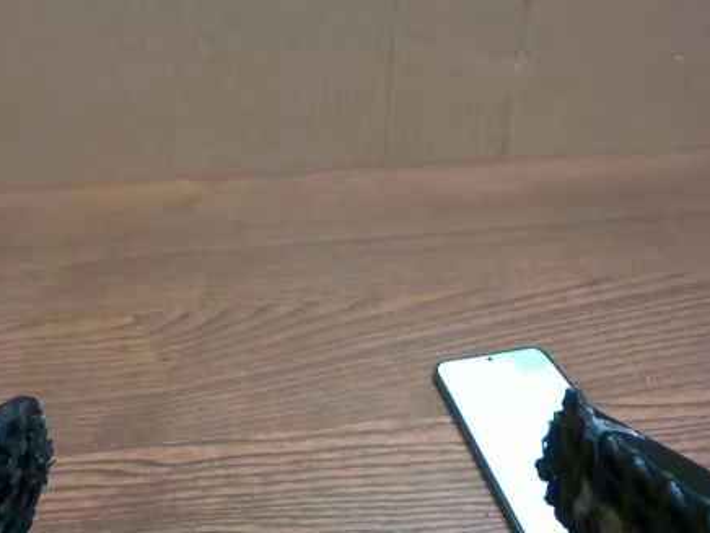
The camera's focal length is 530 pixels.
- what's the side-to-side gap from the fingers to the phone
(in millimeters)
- In the left-right direction, the phone is displaced from the claw by 118 mm right.
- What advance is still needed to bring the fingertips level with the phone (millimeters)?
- The forward distance from the fingertips along the gripper's axis to the phone is 175 mm.
